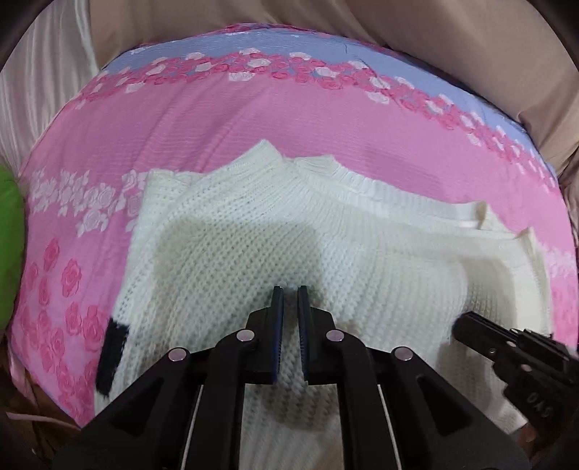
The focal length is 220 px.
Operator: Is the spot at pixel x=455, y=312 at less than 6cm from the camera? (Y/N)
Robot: N
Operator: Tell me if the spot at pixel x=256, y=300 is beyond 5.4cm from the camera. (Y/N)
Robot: Y
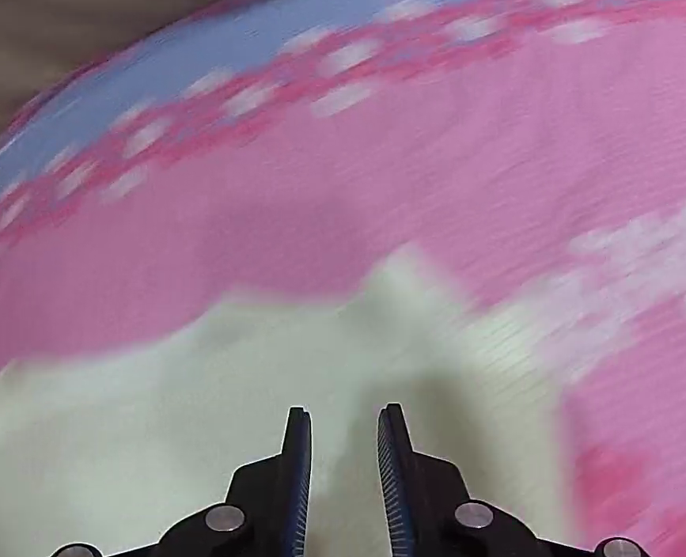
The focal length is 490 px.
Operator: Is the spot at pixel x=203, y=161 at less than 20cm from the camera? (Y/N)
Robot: N
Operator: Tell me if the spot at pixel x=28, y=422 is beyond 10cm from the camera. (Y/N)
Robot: Y
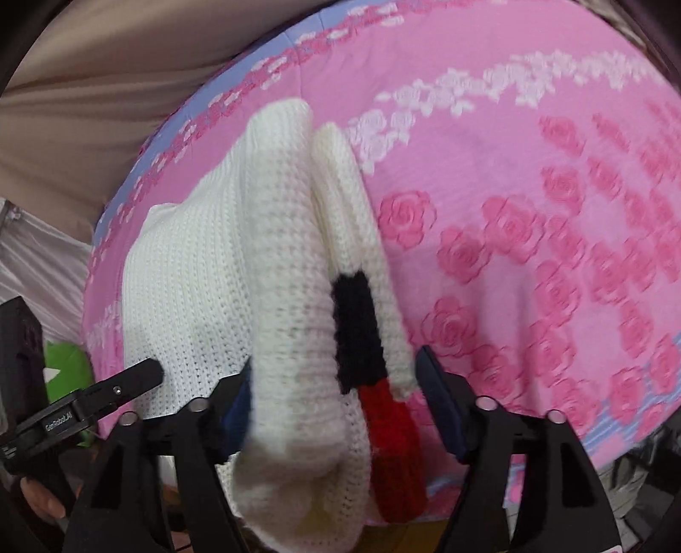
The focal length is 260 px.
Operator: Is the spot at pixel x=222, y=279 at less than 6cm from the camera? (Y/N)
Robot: N
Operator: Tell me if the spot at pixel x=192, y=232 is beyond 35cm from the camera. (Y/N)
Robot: N
